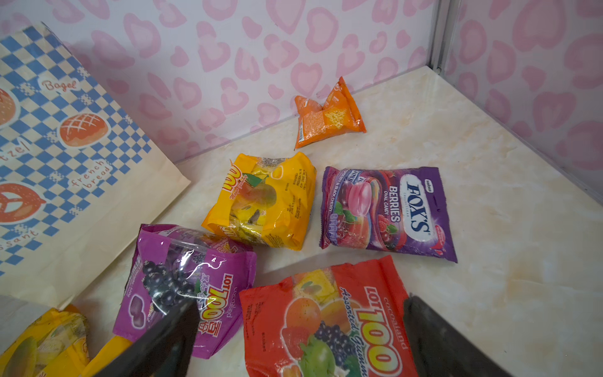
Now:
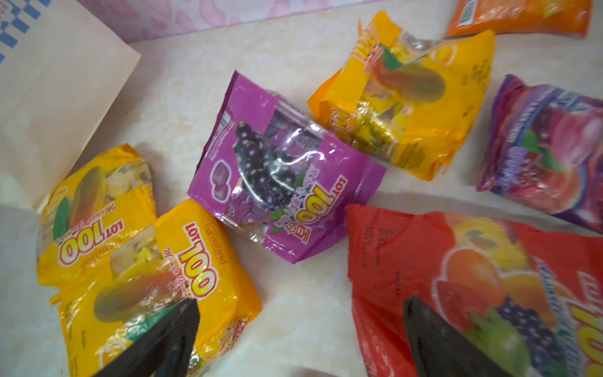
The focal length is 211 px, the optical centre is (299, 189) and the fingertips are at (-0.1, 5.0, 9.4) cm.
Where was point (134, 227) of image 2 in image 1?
out of view
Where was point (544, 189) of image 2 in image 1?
[352, 235]
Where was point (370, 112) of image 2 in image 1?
[238, 222]
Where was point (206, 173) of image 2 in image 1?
[126, 309]
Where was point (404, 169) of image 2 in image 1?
[281, 247]
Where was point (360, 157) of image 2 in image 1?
[236, 255]
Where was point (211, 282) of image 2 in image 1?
out of view
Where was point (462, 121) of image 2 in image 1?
[287, 213]
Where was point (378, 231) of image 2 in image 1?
[255, 306]
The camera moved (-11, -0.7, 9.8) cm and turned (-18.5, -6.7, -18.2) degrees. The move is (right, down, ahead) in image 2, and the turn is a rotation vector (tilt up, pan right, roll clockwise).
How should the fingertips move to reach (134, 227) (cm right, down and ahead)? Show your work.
Match in image 1: out of view, so can't triangulate
Depth by eye ≈ 24.6 cm
Right of the camera ≈ -19.3 cm
Down from the camera ≈ 4.1 cm
Offset = (right, down, depth) − fingertips = (-19.3, 4.1, 24.6) − (-0.1, 5.0, 9.4) = (-19.2, -0.9, 15.2) cm
Would the fingertips close on that exact spot? no
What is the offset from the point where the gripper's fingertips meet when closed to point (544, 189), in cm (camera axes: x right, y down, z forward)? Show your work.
Match in image 1: (352, 235)
Lens distortion: small
Corrected for the turn = (352, 235) rotated by (18.5, 6.7, 18.2) degrees = (370, 186)
Shift in x = 370 − 544 = -174 px
Pixels from centre = 370 − 299 = 71 px
Depth = (focal length × move right − pixels from centre × move ahead) / shift = (211 × (-11) − 71 × 9.8) / (-174) = (-2321 − 695.8) / (-174) = -3016.8 / (-174) = 17.3 cm
Right of the camera = (x − centre x) × depth / focal length = (544 − 299) × 17.3 / 211 = 20.1 cm
Down from the camera = (y − centre y) × depth / focal length = (189 − 189) × 17.3 / 211 = 0.0 cm
Offset = (right, down, depth) − fingertips = (20.1, 0.0, 17.3) − (-0.1, 5.0, 9.4) = (20.2, -5.0, 7.9) cm
Would the fingertips close on that exact spot? no
